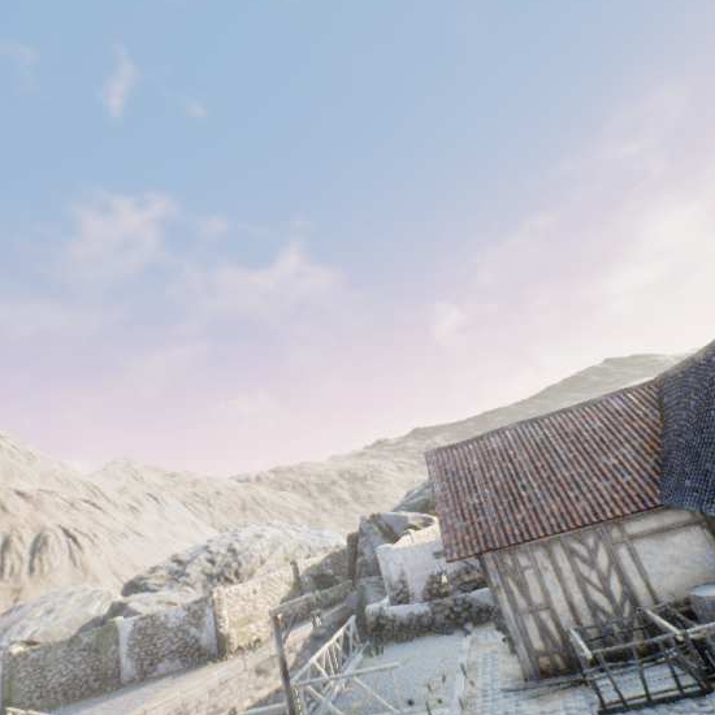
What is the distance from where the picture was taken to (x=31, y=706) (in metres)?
22.8

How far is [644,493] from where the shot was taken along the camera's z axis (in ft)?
34.7

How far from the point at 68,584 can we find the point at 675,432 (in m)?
59.3

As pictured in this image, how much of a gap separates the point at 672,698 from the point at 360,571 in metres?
20.8

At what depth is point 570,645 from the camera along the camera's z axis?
972cm

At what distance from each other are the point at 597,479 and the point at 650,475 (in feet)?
3.98

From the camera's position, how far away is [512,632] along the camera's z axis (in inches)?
412

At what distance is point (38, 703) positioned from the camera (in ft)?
74.8

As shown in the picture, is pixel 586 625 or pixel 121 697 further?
pixel 121 697

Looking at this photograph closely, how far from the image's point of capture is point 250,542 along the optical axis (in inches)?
1386

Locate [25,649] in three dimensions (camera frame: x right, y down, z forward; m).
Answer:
(-18.87, 16.58, 23.86)

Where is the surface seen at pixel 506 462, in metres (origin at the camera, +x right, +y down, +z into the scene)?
(4.65, 3.27, 13.16)

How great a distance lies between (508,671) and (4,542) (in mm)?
62995

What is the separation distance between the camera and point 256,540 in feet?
116

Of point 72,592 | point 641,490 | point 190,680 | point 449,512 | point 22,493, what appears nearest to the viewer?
point 641,490

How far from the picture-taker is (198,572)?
31563 mm

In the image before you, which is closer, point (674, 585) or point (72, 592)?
point (674, 585)

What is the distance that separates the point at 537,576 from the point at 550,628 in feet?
3.70

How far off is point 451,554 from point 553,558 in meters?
2.48

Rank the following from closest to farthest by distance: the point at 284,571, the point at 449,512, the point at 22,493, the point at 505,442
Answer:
1. the point at 449,512
2. the point at 505,442
3. the point at 284,571
4. the point at 22,493

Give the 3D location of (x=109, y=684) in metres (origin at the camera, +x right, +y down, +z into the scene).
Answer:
(-13.23, 17.47, 22.55)

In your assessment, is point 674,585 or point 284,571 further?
point 284,571

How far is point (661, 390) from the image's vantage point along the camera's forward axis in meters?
12.8
